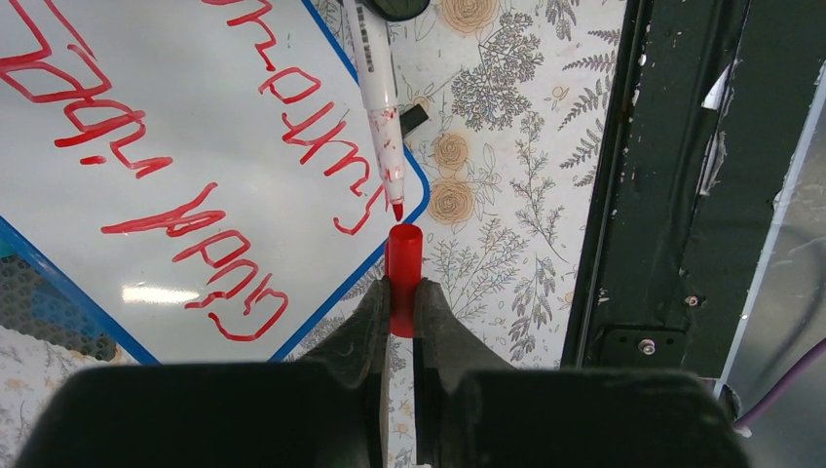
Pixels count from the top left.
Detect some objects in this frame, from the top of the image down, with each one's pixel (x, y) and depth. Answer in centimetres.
- white marker pen: [369, 31], 10.3 cm
- black metal frame: [708, 107], 30.3 cm
- whiteboard with blue frame: [201, 179], 22.5 cm

